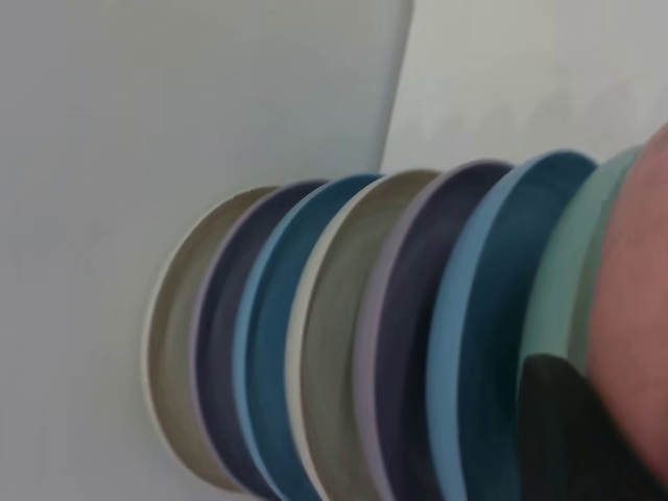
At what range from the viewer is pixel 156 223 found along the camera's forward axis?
389mm

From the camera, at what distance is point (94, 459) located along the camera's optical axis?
37.1cm

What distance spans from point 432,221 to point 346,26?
0.27 m

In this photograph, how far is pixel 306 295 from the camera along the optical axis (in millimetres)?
280

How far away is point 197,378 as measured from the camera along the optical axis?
0.32 metres

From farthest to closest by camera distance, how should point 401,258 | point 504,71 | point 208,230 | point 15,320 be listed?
point 504,71
point 208,230
point 15,320
point 401,258

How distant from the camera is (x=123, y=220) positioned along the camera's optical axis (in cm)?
37.5

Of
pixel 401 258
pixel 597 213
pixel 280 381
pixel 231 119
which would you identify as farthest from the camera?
pixel 231 119

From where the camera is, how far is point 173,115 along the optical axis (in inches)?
15.49

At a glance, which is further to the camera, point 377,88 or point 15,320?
point 377,88

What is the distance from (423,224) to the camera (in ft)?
0.91

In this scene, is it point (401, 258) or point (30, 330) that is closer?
point (401, 258)

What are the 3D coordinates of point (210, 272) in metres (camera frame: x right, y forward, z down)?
(-0.066, 0.324, 0.008)

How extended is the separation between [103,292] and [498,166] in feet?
0.75

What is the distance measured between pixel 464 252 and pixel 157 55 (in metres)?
0.24

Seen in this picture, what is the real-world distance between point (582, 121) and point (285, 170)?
0.21 m

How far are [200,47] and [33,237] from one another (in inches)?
6.12

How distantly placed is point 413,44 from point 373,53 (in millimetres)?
38

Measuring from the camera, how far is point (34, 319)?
0.34 m

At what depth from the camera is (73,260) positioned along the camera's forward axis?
35.7 centimetres

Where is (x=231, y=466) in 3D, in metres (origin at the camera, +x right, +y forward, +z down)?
(-0.056, 0.330, 0.107)

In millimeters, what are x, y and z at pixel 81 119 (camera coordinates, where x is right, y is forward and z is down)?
(-143, 356, -76)

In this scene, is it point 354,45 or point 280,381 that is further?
point 354,45
